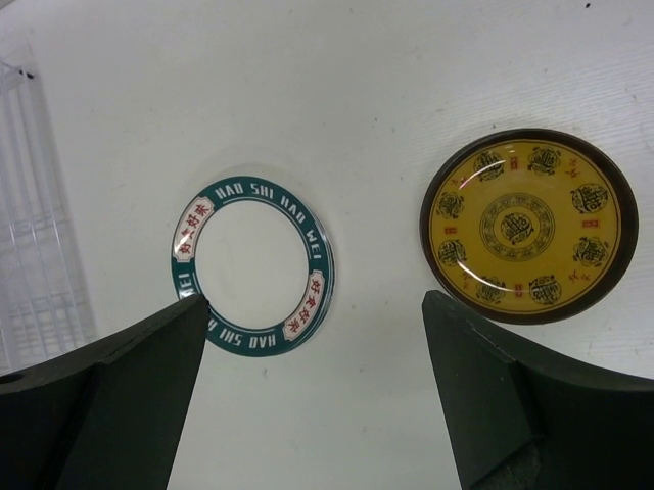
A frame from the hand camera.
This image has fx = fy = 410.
point 46,268 depth (inches): 21.2
estimated depth of the small yellow plate at 528,226 (inches): 12.5
distant one of point 363,382, point 607,300: point 363,382
viewer distance to point 584,197 (inches): 11.8
